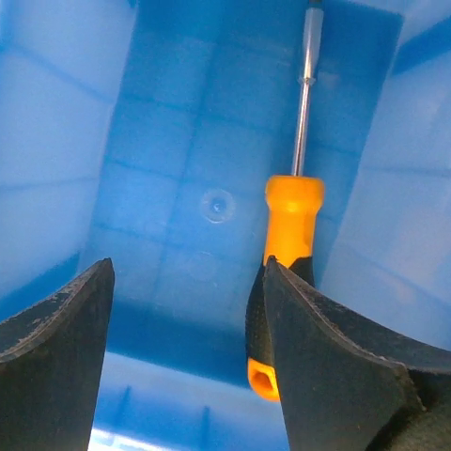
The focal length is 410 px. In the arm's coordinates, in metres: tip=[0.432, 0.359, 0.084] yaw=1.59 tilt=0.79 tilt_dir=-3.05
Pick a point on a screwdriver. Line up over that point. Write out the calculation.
Screwdriver: at (295, 192)
Spot straight below the gripper: (197, 245)
Gap right in the picture ≈ 0.045 m
Gap up in the picture ≈ 0.029 m
Picture right, in the arm's axes = (cos(yaw), sin(yaw)) = (cos(1.59), sin(1.59)) = (-0.019, 1.000)
Picture up, in the arm's axes = (-sin(yaw), cos(yaw)) = (-1.000, -0.019)
Move = gap right × picture right + gap up × picture up = 0.045 × (-0.019, 1.000) + 0.029 × (-1.000, -0.019) = (-0.030, 0.044) m
Goal = tip + move = (0.432, 0.359) + (-0.030, 0.044) = (0.402, 0.403) m
Distance to move = √((-0.030)² + 0.044²) = 0.053 m
Lined up to begin with (within 0.02 m)? 0.053 ≥ 0.02, so no
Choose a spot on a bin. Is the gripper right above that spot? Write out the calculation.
Bin: at (123, 101)
Spot straight below the gripper: (197, 245)
Gap right in the picture ≈ -0.037 m
Gap up in the picture ≈ 0.073 m
Picture right, in the arm's axes = (cos(yaw), sin(yaw)) = (cos(1.59), sin(1.59)) = (-0.019, 1.000)
Picture up, in the arm's axes = (-sin(yaw), cos(yaw)) = (-1.000, -0.019)
Move = gap right × picture right + gap up × picture up = -0.037 × (-0.019, 1.000) + 0.073 × (-1.000, -0.019) = (-0.072, -0.038) m
Goal = tip + move = (0.432, 0.359) + (-0.072, -0.038) = (0.360, 0.321) m
Distance to move = √((-0.072)² + (-0.038)²) = 0.081 m
Lined up (within 0.02 m)? 0.081 ≥ 0.02, so no
